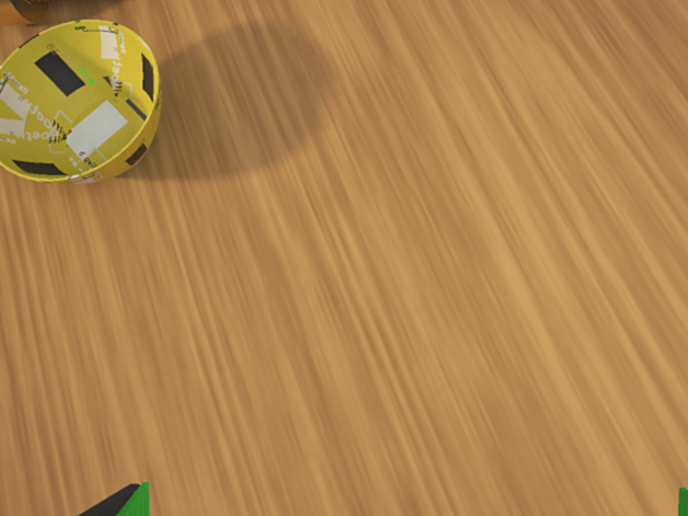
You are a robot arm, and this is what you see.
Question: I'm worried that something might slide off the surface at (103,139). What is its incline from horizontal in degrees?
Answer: Around 0°.

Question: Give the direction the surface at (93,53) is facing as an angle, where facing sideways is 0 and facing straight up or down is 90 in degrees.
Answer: Around 28°.

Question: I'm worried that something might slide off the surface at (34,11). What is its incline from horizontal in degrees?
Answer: Around 90°.

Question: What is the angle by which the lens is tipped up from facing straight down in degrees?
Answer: Around 20°.

